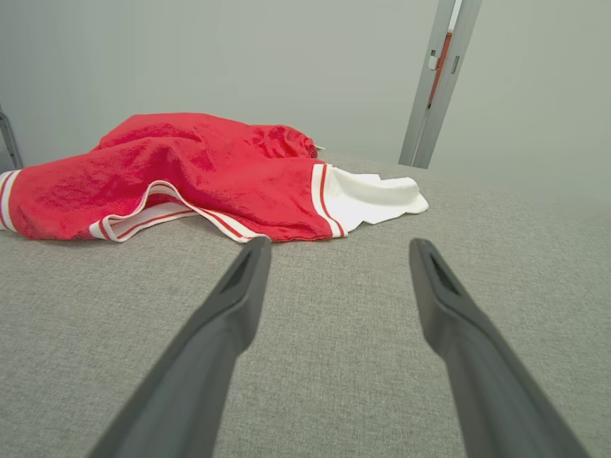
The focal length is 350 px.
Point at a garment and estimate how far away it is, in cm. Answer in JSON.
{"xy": [178, 165], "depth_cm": 30.3}
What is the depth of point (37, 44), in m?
0.750
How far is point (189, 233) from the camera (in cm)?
29.3
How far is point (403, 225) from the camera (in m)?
0.340
